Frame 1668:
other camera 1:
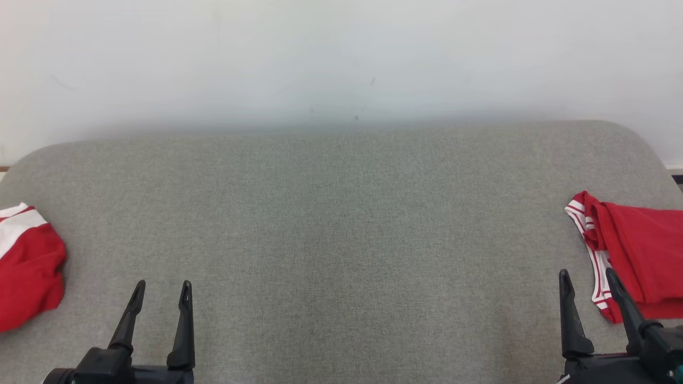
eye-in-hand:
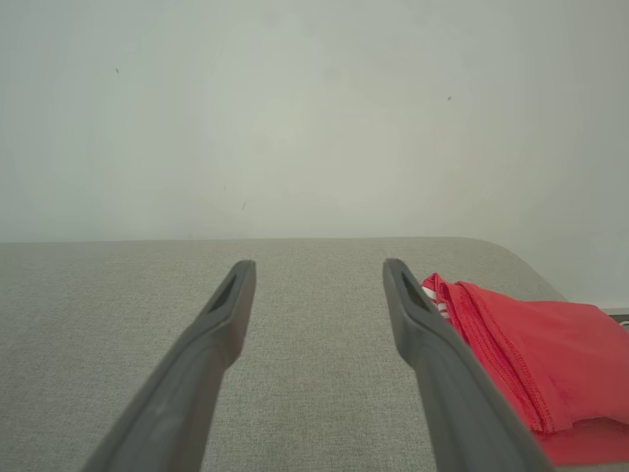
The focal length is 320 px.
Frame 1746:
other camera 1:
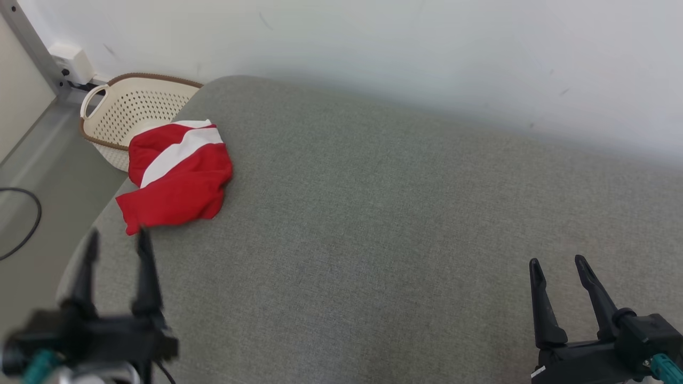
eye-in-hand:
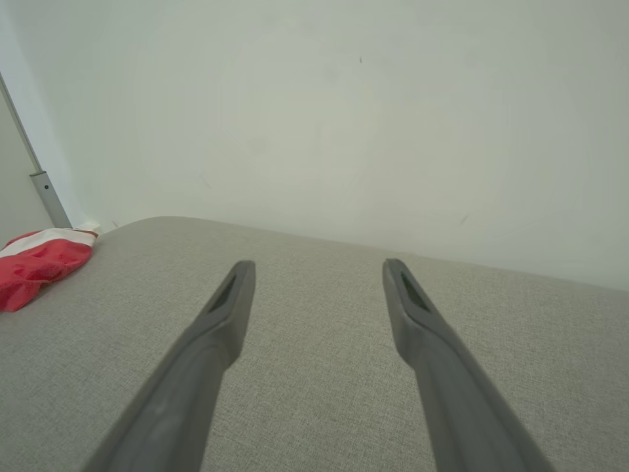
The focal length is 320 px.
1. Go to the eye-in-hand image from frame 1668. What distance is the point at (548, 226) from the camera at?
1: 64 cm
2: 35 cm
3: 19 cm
1: 64 cm
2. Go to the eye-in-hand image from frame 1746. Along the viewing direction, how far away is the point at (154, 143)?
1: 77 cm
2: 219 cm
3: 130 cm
1: 77 cm
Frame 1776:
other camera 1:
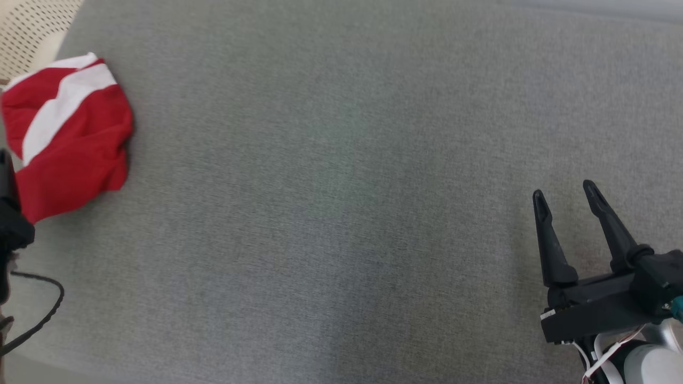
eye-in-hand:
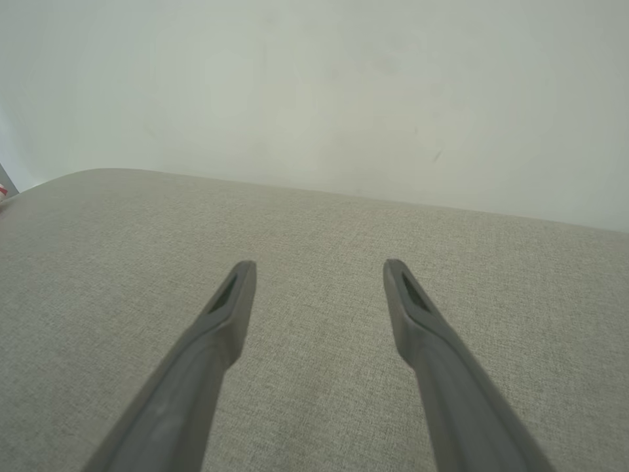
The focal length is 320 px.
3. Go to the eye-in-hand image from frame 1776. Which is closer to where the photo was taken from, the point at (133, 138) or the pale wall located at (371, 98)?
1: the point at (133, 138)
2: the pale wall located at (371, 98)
2: the pale wall located at (371, 98)
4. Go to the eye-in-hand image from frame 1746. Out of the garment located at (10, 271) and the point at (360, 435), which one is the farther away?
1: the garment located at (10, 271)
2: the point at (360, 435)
1: the garment located at (10, 271)
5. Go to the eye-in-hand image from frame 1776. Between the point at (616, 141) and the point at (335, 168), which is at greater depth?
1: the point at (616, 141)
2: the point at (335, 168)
2: the point at (335, 168)
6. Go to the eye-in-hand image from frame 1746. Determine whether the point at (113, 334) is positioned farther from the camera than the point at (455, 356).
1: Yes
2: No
1: Yes
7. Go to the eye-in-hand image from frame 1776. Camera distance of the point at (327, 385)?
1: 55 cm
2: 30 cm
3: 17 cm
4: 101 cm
3: 17 cm
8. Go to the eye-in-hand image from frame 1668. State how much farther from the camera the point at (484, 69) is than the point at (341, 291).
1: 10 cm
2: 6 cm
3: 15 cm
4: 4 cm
3: 15 cm
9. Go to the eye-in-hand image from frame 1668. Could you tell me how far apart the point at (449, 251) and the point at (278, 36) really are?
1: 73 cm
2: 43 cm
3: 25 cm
2: 43 cm
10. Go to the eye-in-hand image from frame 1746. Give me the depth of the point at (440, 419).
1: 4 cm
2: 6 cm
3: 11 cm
2: 6 cm
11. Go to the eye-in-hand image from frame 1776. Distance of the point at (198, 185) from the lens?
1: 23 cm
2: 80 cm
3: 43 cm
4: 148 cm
3: 43 cm
